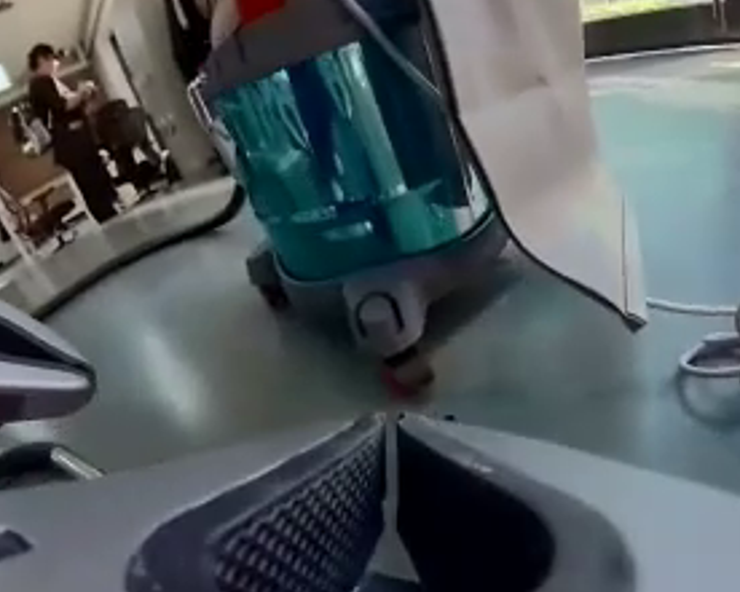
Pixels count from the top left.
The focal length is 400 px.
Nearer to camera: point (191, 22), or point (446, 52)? point (446, 52)
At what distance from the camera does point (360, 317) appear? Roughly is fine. 15in
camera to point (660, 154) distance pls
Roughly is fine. 22in
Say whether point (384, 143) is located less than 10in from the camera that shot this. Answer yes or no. no
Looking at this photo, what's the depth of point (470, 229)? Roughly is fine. 16in
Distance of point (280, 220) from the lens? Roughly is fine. 17in
